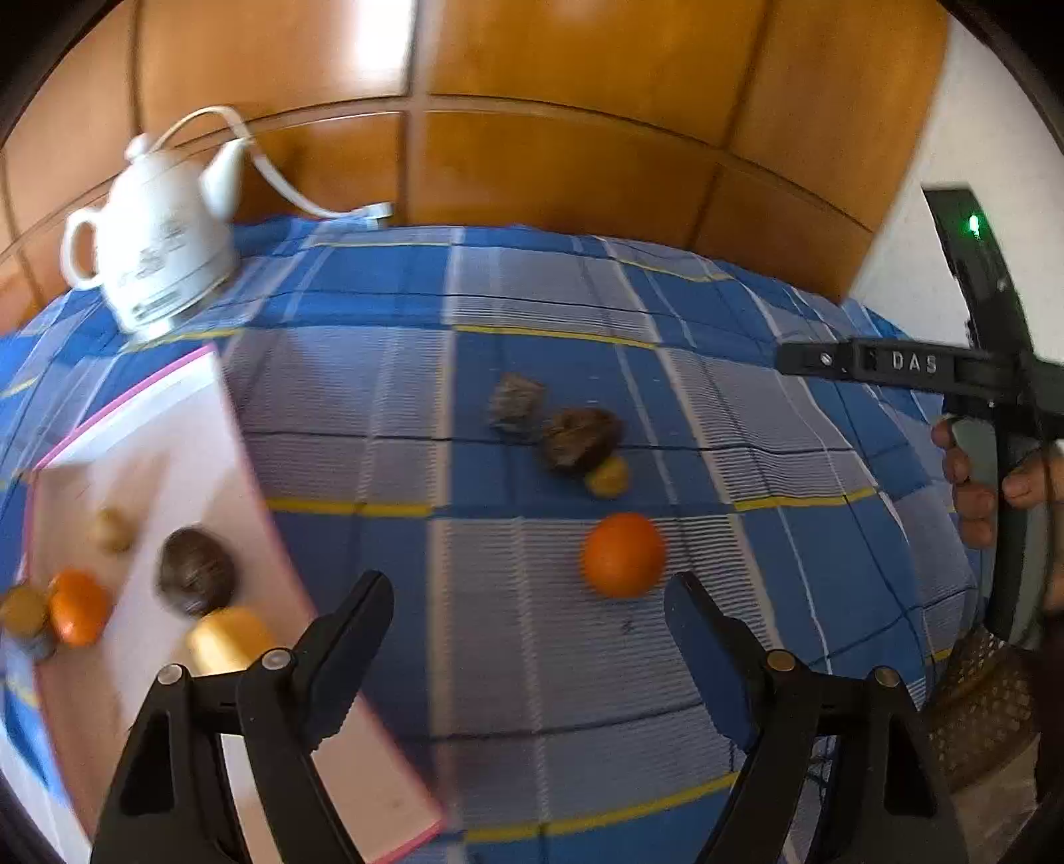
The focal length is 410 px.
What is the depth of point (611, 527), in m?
0.176
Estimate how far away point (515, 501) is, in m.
0.213
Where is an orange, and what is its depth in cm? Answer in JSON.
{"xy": [624, 555], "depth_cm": 16.8}
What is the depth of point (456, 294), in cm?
32.2
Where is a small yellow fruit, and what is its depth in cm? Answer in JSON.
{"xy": [609, 477], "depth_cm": 21.2}
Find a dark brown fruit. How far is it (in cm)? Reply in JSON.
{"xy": [197, 572], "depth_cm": 12.9}
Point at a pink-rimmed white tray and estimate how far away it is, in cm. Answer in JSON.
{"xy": [200, 466], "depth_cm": 18.4}
